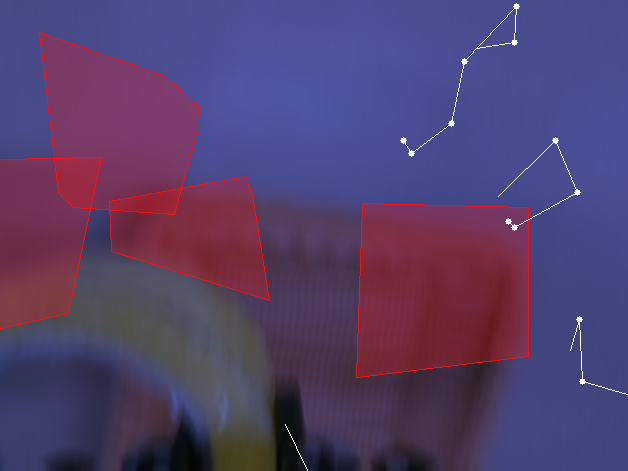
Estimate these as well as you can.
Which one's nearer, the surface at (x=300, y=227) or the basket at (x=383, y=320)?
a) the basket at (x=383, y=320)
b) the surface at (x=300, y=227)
b

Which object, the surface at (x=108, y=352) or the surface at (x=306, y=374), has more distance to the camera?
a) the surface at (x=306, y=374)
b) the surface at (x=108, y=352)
a

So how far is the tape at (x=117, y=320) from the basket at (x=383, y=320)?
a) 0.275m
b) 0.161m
a

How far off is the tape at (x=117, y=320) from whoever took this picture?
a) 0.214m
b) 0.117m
b

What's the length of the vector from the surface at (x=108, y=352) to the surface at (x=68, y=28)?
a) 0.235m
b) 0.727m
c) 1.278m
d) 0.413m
a

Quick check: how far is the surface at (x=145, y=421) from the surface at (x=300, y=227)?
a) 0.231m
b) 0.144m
b

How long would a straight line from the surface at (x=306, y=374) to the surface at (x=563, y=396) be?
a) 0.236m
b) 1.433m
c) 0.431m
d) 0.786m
a

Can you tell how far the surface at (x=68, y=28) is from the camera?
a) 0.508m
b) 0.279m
b

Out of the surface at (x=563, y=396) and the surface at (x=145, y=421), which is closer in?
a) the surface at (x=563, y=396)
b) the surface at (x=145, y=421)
b

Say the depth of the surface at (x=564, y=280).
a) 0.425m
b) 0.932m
a

